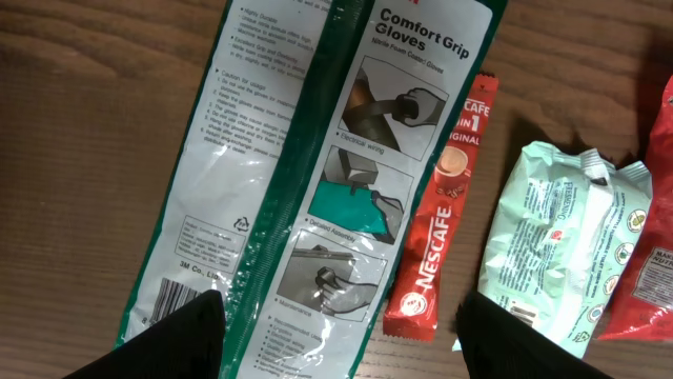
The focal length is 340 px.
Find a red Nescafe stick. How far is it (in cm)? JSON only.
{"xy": [442, 212], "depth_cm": 19.1}
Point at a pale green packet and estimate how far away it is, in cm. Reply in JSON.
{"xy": [552, 242], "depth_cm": 18.8}
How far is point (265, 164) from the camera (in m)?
0.18
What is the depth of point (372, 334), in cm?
21.1
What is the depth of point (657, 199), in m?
0.18
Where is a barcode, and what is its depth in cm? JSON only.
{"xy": [168, 300], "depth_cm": 18.8}
